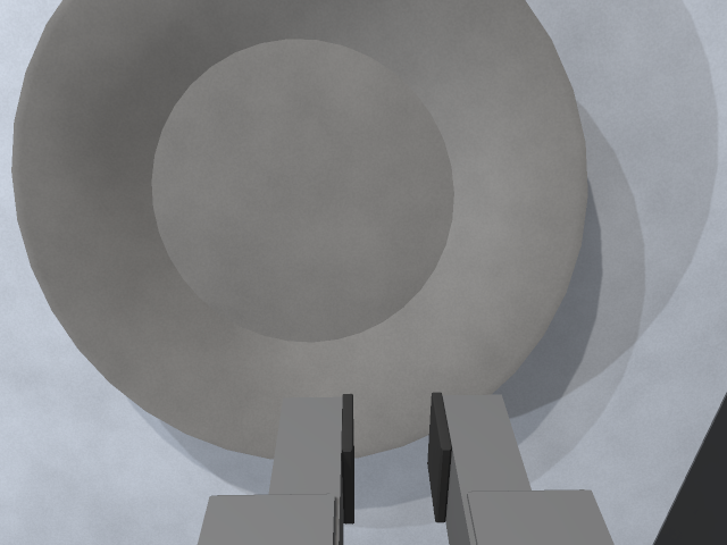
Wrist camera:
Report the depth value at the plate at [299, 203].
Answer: 8.5 inches
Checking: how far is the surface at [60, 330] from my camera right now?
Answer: 9.4 inches
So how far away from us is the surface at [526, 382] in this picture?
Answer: 9.2 inches
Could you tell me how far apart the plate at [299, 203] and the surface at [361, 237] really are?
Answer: 1.0 inches
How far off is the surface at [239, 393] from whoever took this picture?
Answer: 8.9 inches
